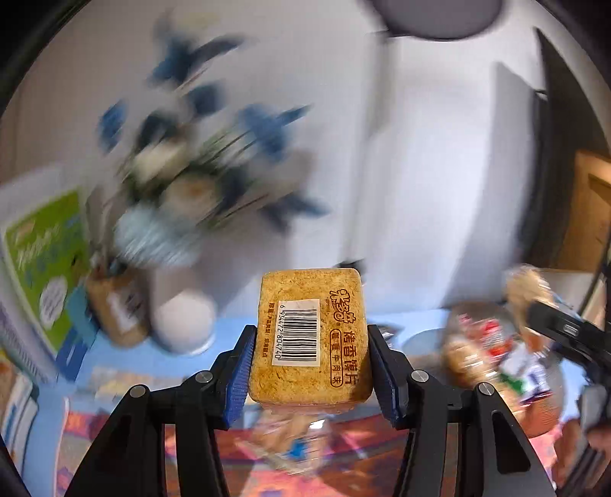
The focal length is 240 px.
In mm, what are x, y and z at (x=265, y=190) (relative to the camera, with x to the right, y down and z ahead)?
(-52, -96, 289)

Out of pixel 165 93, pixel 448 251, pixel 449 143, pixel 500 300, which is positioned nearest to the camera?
pixel 165 93

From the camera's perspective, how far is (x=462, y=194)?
1.016 ft

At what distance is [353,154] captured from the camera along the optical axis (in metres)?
0.271

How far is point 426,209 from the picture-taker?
323mm

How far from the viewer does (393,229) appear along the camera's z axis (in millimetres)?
341

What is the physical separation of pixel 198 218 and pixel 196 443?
197 millimetres

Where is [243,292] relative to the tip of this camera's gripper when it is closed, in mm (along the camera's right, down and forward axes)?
(-106, 11, 249)

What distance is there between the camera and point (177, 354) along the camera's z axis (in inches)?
11.81

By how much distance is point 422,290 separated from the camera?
414mm

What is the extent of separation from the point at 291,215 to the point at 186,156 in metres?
0.168

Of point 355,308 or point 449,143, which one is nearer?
point 355,308

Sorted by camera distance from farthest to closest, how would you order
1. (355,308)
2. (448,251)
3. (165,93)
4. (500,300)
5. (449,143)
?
1. (500,300)
2. (448,251)
3. (449,143)
4. (165,93)
5. (355,308)

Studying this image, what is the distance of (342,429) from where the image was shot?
0.226 meters

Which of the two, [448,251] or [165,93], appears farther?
[448,251]

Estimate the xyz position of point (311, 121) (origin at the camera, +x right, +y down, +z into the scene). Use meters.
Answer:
(0.006, -0.178, 0.250)

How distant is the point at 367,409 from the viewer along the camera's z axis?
25.1 cm

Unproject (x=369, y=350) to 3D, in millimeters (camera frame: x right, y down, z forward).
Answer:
(30, 40, 103)

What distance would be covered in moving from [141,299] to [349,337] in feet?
1.076

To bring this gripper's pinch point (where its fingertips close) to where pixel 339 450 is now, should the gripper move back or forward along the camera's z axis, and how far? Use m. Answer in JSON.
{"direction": "forward", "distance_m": 0.071}

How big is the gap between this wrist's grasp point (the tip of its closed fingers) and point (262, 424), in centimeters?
18.7

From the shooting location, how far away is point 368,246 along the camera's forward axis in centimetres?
35.9

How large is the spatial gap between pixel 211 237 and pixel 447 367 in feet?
1.255

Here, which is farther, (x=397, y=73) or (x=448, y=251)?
(x=448, y=251)

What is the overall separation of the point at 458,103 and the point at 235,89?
1.035 ft

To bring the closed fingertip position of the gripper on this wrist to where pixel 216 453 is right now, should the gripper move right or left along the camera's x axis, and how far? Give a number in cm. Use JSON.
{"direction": "left", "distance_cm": 2.7}

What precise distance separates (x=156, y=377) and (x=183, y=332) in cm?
8.7
